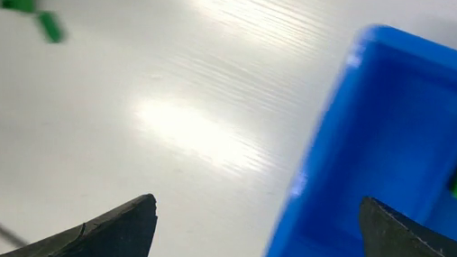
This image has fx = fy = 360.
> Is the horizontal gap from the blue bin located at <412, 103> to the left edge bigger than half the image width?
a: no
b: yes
b: yes
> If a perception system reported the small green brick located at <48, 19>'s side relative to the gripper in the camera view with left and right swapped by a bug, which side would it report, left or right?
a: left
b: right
b: right
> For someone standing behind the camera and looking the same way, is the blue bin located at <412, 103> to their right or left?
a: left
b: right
b: right
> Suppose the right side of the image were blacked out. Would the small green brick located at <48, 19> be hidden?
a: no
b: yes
a: no
